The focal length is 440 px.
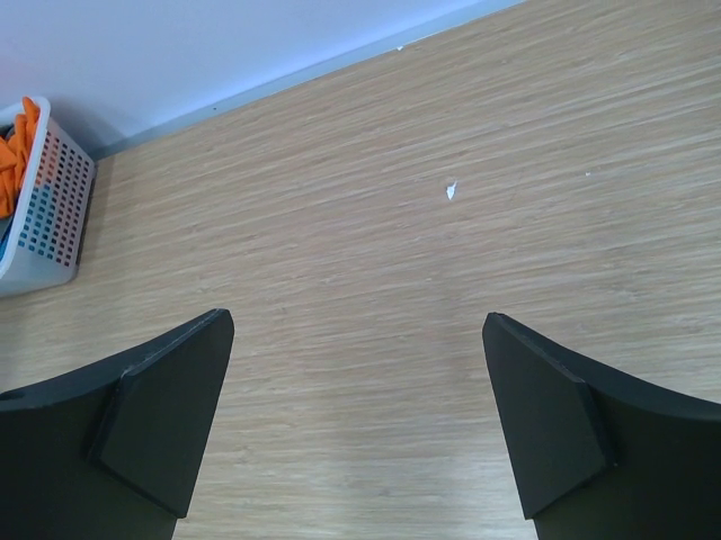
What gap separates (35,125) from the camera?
0.552 meters

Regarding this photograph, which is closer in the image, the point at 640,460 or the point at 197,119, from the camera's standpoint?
the point at 640,460

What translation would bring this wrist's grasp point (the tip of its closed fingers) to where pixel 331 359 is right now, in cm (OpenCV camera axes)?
(-2.5, 6.5, 26.0)

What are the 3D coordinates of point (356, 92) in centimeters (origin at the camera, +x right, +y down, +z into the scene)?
(-0.6, -20.0, 49.7)

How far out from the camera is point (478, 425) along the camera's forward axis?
1.125 ft

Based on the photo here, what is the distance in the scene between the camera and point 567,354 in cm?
10.3

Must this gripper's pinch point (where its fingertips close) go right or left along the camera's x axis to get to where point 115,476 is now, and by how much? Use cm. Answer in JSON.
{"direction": "left", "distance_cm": 4.3}

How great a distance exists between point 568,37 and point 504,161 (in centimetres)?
13.9

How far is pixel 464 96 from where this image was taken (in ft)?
1.445

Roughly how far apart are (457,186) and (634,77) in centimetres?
17.6

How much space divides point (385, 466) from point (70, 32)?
0.571 metres

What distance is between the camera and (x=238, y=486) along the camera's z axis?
40.6cm

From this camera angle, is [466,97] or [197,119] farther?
[197,119]

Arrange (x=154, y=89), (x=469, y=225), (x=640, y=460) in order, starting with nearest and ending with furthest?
1. (x=640, y=460)
2. (x=469, y=225)
3. (x=154, y=89)

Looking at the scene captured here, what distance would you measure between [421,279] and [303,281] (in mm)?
123

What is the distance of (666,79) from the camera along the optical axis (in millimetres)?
368

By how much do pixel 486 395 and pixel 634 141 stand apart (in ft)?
0.800

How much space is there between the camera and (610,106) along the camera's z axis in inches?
14.96

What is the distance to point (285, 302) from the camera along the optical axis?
0.448 metres

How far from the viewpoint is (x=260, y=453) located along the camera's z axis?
0.407m

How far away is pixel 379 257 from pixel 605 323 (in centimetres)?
19.8

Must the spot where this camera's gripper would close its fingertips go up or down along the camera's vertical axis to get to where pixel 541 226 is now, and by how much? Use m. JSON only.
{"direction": "up", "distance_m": 0.054}

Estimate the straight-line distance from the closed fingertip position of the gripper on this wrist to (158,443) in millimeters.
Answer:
70

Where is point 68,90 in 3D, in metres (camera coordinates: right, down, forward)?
(-0.388, -0.236, 0.575)

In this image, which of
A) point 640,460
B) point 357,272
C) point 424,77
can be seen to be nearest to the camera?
point 640,460

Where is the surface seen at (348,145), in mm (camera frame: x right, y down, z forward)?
(-15, -134, 478)

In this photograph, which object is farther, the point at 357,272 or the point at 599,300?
the point at 357,272
